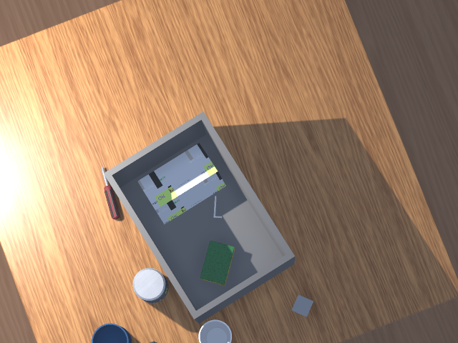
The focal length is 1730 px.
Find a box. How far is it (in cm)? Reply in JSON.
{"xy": [182, 183], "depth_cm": 393.9}
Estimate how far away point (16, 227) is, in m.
4.034
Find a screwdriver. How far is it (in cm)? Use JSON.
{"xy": [111, 199], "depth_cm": 401.6}
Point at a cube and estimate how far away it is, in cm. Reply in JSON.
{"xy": [302, 306], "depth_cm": 395.1}
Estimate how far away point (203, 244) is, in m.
4.012
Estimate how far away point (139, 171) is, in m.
3.986
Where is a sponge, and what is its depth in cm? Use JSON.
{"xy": [217, 263], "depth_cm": 396.9}
